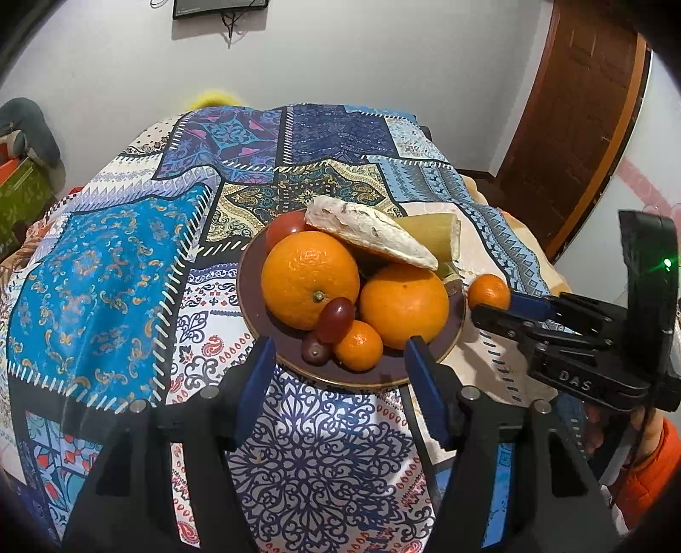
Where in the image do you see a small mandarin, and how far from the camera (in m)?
[359, 346], 0.155 m

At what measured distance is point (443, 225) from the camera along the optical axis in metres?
0.168

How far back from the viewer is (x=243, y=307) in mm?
179

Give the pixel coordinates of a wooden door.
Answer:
(574, 119)

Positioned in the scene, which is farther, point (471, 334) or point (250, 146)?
point (250, 146)

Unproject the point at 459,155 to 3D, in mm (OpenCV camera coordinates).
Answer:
(887, -892, 1680)

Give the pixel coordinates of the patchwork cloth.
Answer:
[106,272]

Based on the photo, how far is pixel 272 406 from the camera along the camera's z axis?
0.150 meters

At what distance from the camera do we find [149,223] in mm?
227

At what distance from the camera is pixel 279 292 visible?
15.4cm

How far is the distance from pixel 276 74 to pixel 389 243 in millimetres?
1212

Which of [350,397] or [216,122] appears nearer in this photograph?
[350,397]

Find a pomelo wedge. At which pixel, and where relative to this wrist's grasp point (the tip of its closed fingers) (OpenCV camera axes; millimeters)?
(370,234), offset (18, -58, 24)

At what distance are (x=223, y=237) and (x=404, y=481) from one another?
266mm

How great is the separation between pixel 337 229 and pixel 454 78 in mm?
1677

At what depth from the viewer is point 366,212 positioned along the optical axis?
0.156m

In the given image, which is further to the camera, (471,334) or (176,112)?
(176,112)

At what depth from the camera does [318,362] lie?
0.523ft

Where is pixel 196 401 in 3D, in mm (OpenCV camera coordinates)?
(-47, 41, 68)

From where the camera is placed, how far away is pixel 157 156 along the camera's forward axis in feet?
0.999

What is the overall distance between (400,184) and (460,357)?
285 millimetres

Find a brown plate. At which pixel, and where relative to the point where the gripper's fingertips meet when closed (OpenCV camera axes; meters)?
(251, 293), offset (-0.068, -0.020, 0.061)

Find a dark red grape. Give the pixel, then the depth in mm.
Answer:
(336, 314), 149 mm
